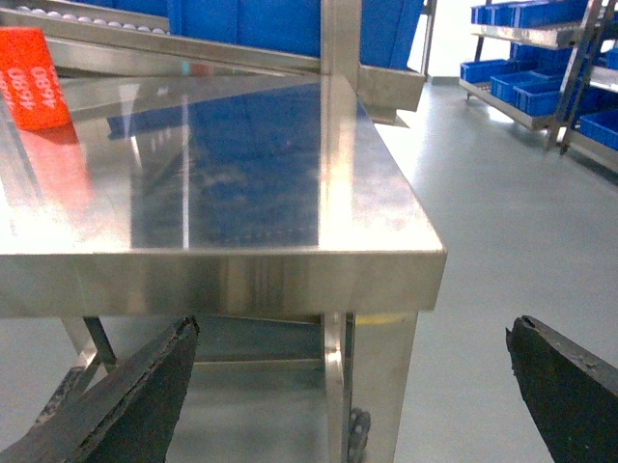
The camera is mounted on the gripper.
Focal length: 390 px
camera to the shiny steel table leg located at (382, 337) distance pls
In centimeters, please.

23.9 centimetres

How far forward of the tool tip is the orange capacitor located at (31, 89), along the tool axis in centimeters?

29.6 centimetres

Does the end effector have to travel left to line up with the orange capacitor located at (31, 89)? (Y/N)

Y

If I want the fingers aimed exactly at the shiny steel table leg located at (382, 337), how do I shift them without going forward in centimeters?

right by 3.1 centimetres / down by 10.2 centimetres

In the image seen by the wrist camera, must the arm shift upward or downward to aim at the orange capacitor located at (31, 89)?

up

